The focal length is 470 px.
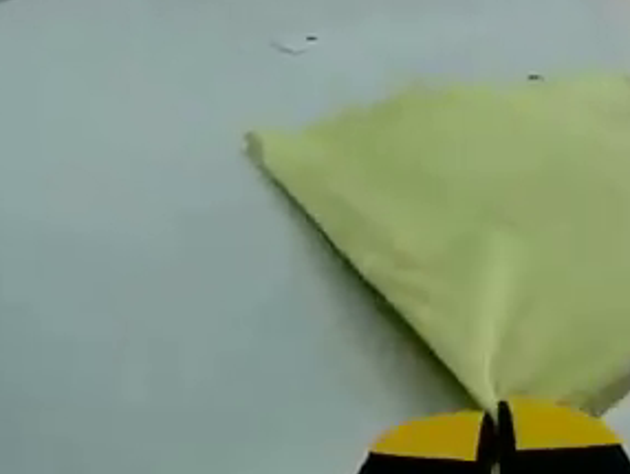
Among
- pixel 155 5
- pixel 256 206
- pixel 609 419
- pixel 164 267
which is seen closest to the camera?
pixel 609 419

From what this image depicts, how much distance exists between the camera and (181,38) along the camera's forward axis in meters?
0.41

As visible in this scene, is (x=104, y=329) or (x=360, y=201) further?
(x=360, y=201)

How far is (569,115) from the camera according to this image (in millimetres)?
280

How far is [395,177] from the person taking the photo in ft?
0.75

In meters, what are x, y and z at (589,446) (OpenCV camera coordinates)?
(0.051, 0.044, 0.075)

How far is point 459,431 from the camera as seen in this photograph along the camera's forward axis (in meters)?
0.09

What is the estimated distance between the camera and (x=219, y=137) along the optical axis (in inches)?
10.62

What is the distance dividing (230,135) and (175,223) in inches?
3.12

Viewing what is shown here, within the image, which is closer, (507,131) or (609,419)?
(609,419)

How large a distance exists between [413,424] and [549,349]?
7.8 cm

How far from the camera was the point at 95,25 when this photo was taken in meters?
0.47

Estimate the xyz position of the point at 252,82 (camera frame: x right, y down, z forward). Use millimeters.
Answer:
(-50, -108, 327)

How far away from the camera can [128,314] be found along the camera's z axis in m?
0.17

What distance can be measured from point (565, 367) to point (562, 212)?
94 millimetres

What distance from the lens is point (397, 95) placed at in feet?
0.99

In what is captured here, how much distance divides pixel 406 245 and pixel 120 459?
0.14m
